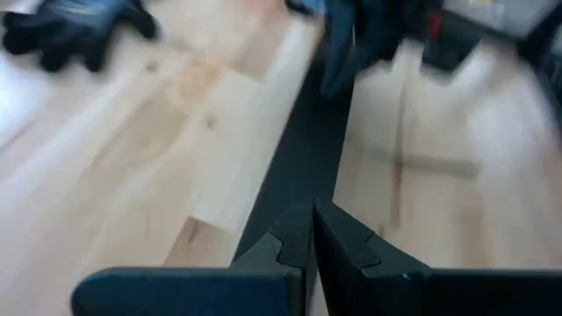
the point at (375,70) depth value - 15.2 in
camera-to-point at (381,161) distance - 11.6 in
dist the point at (111,111) to the point at (346,134) - 9.0 in
lens-to-point at (388,89) distance - 14.5 in
camera range to the point at (366,181) - 10.8 in
